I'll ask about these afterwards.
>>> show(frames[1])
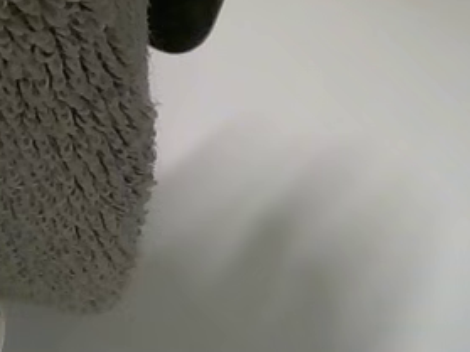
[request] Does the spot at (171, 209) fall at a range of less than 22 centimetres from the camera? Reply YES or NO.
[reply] NO
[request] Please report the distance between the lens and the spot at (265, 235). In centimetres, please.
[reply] 36.3
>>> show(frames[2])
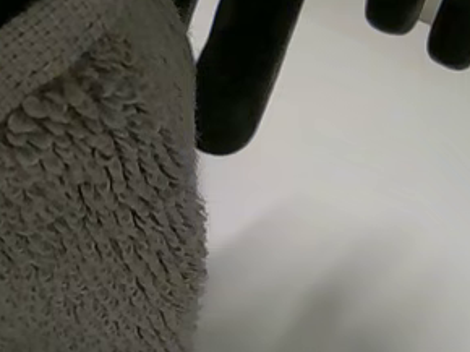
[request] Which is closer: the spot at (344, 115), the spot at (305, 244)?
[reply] spot at (305, 244)
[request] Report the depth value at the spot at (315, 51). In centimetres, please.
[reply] 55.6
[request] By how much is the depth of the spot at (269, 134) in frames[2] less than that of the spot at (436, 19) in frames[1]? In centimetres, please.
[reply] 10.5
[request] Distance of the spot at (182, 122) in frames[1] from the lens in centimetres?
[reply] 39.9
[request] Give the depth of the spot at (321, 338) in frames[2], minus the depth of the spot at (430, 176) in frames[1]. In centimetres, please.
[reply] -9.1
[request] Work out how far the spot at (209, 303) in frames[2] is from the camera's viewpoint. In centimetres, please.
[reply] 33.8
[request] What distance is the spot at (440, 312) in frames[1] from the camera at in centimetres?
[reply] 36.4
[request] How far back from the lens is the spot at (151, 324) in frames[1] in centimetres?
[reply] 31.2
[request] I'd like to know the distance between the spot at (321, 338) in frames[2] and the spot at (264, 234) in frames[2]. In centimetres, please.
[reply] 7.4
